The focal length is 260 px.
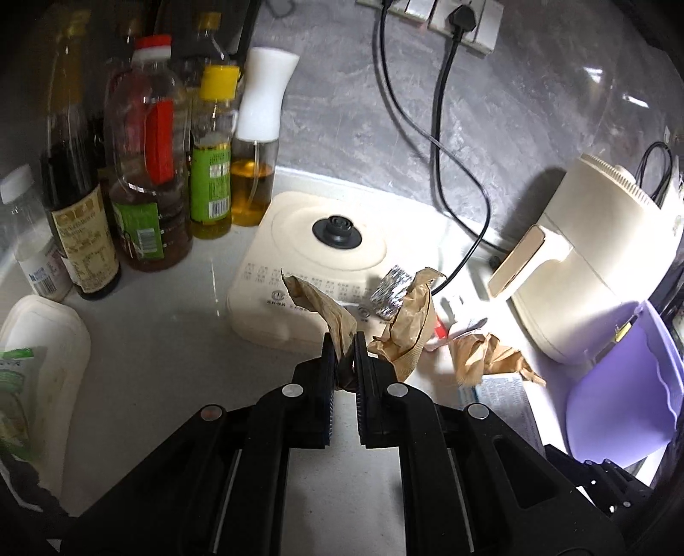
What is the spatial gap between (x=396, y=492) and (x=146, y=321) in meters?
0.24

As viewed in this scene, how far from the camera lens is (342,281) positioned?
0.782 ft

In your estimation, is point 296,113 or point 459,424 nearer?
point 459,424

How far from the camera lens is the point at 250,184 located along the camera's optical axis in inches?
10.77

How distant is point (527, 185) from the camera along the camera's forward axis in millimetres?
330

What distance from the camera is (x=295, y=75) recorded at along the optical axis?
0.820 feet

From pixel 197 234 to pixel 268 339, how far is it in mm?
163

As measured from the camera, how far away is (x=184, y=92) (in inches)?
5.94

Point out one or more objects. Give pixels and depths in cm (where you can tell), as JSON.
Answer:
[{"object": "crumpled brown paper", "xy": [402, 329], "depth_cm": 12.0}, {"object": "white lidded container", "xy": [42, 342]}]

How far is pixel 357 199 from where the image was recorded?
355mm

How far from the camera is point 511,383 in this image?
173mm

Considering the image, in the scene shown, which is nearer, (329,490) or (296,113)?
(329,490)

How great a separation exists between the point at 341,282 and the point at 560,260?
27.5 centimetres

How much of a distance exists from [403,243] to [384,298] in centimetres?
12.9

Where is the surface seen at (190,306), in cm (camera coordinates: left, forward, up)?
(13.3, 20.4, -2.8)

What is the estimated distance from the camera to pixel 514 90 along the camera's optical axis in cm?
23.3

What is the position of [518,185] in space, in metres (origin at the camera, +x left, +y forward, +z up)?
(-0.284, 0.332, 0.142)

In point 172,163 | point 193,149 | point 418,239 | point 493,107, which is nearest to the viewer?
point 172,163
